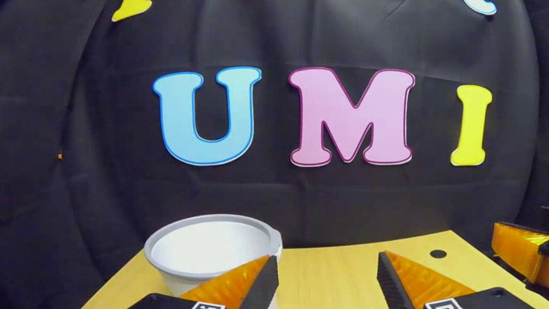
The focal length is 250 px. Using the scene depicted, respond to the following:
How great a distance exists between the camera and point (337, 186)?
1.744ft

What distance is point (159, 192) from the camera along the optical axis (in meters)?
0.563

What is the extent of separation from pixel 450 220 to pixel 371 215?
0.248 metres

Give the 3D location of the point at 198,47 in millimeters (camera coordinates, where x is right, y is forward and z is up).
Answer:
(-176, 474, 257)

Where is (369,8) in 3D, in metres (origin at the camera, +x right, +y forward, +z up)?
(0.191, 0.427, 0.369)

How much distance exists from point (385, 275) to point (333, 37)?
1.632ft

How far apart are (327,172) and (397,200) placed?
0.192 m

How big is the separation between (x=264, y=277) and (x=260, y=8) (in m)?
0.540

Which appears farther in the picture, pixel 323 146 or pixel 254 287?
pixel 323 146

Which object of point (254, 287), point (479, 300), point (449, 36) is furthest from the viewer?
point (449, 36)

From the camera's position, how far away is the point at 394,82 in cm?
46.3

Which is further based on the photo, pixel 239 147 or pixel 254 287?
pixel 239 147

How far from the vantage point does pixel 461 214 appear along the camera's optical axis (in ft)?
1.705

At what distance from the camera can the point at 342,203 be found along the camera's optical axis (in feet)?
1.767

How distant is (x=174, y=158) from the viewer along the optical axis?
53.8 centimetres

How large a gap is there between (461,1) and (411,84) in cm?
32.6

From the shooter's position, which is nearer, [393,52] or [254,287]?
[254,287]

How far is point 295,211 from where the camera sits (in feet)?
1.808

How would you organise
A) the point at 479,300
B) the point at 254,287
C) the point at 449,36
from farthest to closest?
the point at 449,36, the point at 254,287, the point at 479,300

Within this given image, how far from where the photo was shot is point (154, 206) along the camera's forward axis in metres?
0.574

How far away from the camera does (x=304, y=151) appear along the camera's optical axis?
20.38 inches

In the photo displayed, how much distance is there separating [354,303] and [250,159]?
406mm

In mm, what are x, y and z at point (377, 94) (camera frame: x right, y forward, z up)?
(214, 474, 146)
